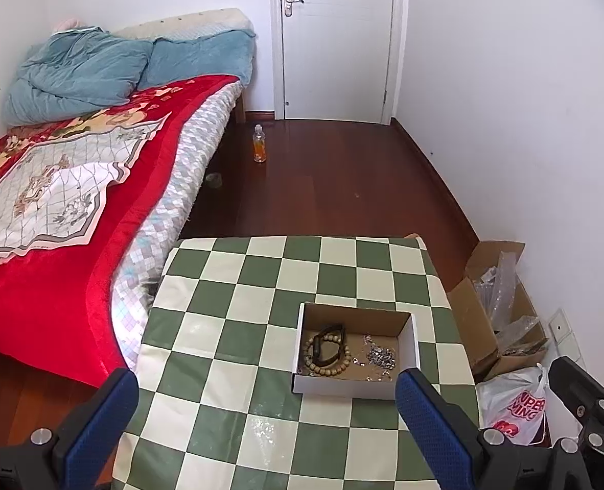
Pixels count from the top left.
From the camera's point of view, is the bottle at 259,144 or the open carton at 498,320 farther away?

bottle

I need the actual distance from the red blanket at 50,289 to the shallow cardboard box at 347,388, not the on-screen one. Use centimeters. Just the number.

59

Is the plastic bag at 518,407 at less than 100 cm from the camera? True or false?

True.

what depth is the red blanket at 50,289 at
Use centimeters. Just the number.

48

